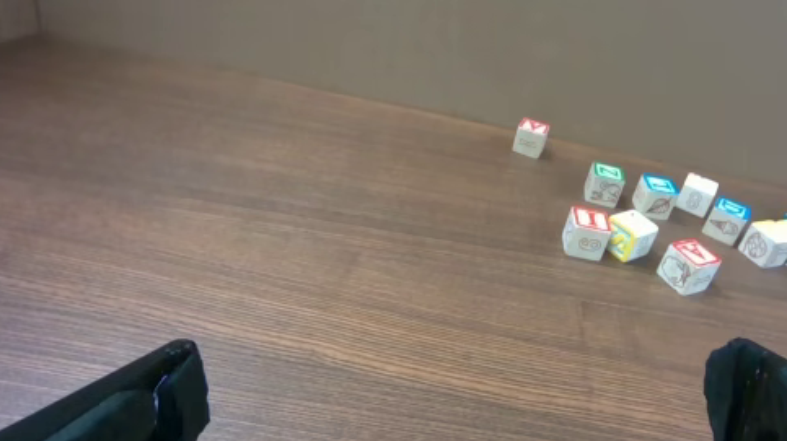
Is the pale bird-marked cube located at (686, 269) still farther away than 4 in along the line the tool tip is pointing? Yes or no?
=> yes
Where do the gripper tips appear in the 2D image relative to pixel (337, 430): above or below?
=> above
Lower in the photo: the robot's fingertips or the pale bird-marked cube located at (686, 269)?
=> the robot's fingertips
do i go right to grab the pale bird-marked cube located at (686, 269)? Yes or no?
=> yes
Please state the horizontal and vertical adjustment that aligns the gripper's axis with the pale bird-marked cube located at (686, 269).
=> 6.7 in to the right / 6.7 in down
